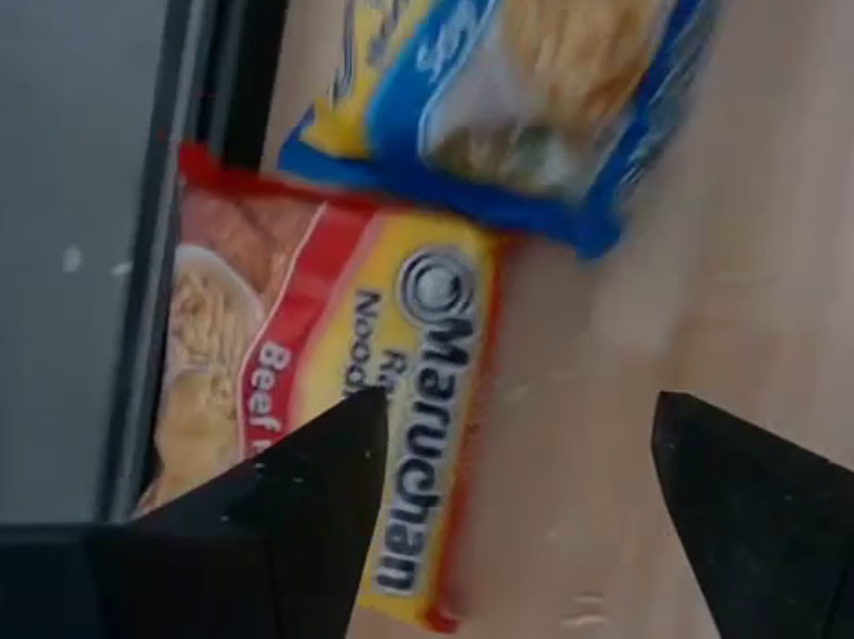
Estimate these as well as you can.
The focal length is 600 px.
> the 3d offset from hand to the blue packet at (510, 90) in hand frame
Left: 0.2 centimetres, then up: 5.8 centimetres, then forward: 5.8 centimetres.
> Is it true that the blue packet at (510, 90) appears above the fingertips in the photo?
Yes.
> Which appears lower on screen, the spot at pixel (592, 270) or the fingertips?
The fingertips.
